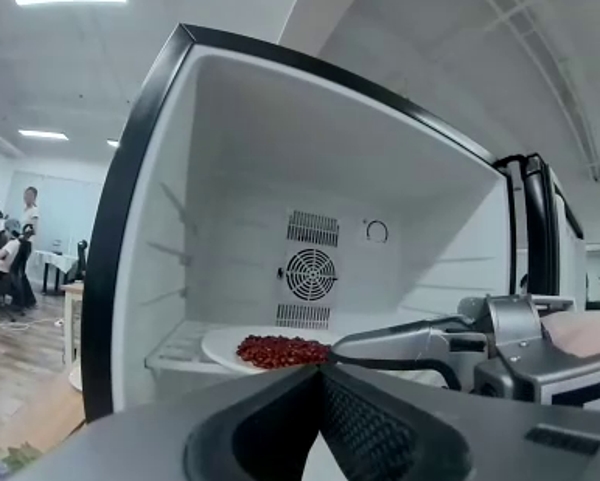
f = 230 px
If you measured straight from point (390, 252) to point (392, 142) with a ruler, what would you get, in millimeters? 235
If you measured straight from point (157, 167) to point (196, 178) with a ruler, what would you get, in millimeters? 96
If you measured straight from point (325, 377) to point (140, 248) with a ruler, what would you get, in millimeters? 128
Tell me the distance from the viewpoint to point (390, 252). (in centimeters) 41.1
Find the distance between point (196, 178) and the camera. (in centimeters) 22.9
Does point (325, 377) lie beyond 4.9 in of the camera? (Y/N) N
